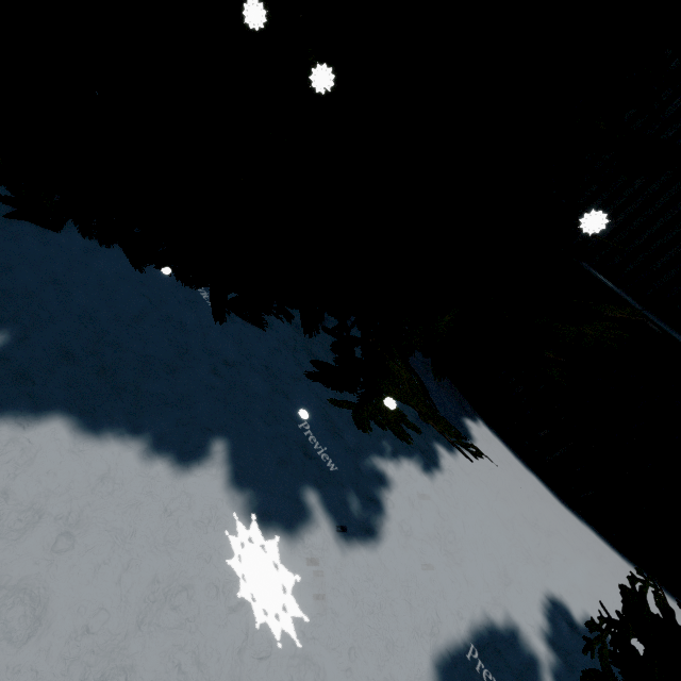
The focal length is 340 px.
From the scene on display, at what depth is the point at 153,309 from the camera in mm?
3889

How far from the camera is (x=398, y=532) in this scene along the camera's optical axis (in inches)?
139

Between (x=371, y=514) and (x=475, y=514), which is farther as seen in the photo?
(x=475, y=514)

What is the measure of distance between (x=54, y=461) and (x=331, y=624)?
2.40m

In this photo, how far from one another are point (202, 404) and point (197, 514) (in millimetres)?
1044

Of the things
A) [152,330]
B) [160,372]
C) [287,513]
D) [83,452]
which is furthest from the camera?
[152,330]

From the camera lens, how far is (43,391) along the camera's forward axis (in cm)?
271

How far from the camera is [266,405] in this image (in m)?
3.77

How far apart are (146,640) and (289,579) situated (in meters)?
2.45

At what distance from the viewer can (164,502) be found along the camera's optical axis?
8.60ft

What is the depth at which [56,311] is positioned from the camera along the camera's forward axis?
326 centimetres

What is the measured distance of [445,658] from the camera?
114 inches

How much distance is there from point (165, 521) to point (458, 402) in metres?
4.85

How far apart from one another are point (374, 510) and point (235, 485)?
4.82 ft

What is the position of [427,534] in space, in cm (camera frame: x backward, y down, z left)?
(-369, 211, -94)

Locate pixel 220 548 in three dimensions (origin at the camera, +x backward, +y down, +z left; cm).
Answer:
(-261, 159, 92)

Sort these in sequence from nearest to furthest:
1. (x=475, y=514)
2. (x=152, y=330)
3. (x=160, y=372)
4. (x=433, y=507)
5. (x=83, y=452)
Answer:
(x=83, y=452) < (x=160, y=372) < (x=152, y=330) < (x=433, y=507) < (x=475, y=514)

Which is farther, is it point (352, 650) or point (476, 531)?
point (476, 531)

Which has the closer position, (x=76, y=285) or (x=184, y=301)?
(x=76, y=285)

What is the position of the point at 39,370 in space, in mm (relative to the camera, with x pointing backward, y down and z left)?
(-2814, 251, 2485)

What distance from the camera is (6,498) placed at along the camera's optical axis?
2182 mm

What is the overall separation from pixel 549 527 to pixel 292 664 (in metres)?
4.25

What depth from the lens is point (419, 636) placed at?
2914mm
